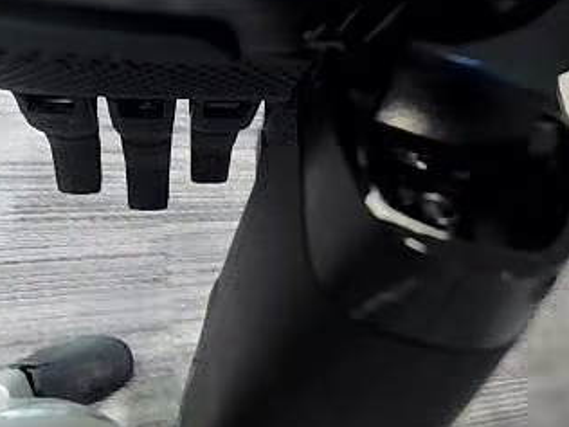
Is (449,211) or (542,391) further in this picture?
(542,391)

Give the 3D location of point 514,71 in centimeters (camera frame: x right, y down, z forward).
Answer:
(2.7, -1.7, 7.0)

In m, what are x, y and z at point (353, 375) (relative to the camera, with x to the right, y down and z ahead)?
(0.008, 0.020, 0.072)

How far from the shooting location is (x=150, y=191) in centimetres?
15.6

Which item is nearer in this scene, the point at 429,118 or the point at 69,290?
the point at 429,118

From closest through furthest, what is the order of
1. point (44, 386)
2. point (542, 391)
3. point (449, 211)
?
point (449, 211)
point (44, 386)
point (542, 391)

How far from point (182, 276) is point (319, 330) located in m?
0.588

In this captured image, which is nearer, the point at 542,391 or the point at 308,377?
the point at 308,377

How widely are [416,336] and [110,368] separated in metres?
0.555

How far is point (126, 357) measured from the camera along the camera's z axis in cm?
58.0

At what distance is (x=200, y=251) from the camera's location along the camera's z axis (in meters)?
0.657

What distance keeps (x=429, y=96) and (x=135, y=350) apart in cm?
58.7

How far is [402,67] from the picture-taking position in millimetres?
69

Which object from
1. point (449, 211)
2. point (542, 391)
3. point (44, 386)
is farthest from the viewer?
point (542, 391)

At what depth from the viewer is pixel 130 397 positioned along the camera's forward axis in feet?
1.923

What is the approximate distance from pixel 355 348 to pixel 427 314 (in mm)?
10

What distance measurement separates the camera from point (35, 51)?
63mm

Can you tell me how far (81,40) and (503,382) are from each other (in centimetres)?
77.5

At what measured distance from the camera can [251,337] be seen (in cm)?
7.8

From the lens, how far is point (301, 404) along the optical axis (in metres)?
0.078

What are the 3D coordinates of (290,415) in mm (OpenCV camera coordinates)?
(1, 29, 80)

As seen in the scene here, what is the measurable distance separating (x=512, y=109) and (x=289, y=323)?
0.037 m

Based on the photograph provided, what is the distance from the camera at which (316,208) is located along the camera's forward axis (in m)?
0.065
